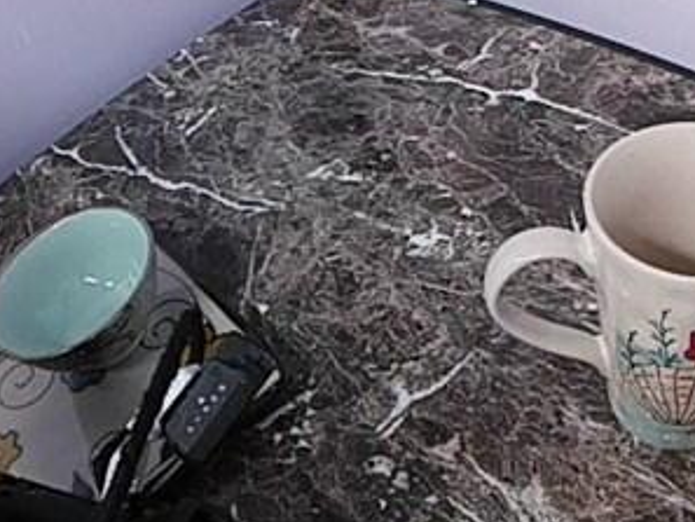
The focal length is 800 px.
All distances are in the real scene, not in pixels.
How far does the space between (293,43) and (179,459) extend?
51.0 centimetres

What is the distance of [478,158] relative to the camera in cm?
55.5

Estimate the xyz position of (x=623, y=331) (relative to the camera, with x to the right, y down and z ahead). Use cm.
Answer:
(11.5, 2.8, 32.1)

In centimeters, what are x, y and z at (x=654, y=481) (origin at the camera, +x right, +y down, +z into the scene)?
(15.1, 10.5, 36.2)

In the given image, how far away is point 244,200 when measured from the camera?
0.587m

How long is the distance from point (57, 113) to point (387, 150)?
14.88 inches

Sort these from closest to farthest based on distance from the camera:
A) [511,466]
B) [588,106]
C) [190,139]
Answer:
[511,466]
[588,106]
[190,139]

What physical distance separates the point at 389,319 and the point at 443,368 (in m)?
0.051

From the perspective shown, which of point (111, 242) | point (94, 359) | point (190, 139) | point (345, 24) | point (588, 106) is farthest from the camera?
point (345, 24)

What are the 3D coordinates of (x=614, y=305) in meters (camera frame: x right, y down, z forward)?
(0.109, 0.017, 0.315)

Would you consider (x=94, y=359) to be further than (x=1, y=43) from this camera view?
No

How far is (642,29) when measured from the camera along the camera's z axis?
1.991 ft

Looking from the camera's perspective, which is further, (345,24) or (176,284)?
(345,24)

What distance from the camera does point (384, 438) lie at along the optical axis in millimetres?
420

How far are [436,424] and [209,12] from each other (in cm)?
59.3

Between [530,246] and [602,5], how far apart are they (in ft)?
1.287

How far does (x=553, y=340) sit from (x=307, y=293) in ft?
0.628

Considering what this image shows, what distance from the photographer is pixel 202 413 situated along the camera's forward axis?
11.86 inches

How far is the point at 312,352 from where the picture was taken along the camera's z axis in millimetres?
472

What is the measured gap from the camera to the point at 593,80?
0.585m

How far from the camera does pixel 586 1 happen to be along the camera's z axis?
635 millimetres

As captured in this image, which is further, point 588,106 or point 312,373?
point 588,106

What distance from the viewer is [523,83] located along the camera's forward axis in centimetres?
60.1
